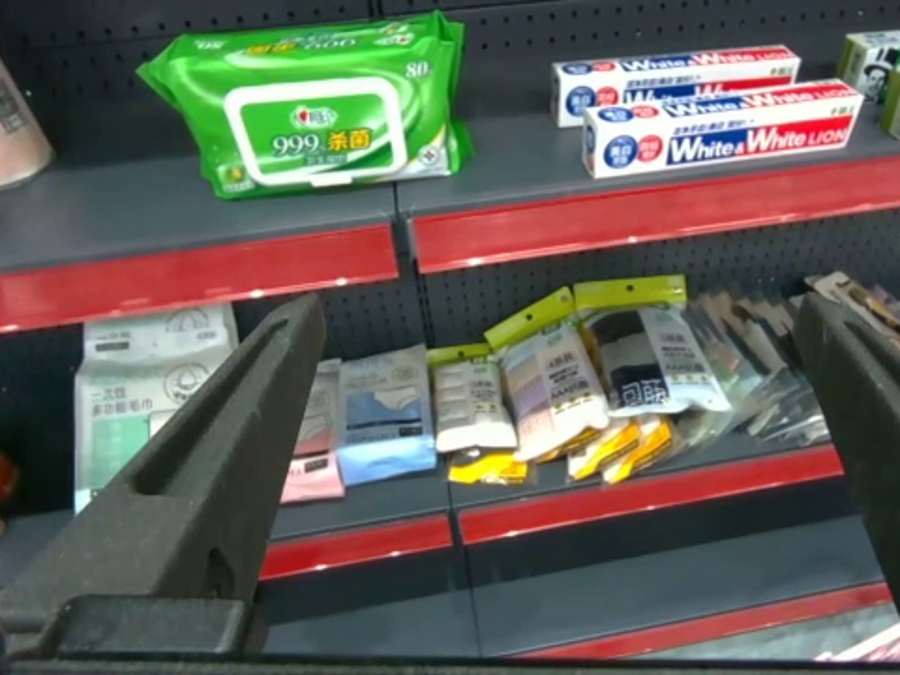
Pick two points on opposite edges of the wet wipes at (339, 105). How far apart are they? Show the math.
Real size ~ 18.1 cm
Edge pixels: (185, 119), (452, 95)
Size in the image = sqrt((452 - 185)**2 + (119 - 95)**2) = 268 px
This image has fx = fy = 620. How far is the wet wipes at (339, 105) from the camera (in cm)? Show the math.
Distance from the camera = focal length * real size / size in the image = 620 * 18.1 / 268 = 41.9 cm
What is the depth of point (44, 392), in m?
0.83
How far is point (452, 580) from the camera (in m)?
1.03
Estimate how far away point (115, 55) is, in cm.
59.3
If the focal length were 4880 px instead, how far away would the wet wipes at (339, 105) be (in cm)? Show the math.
Distance from the camera = focal length * real size / size in the image = 4880 * 18.1 / 268 = 329.6 cm
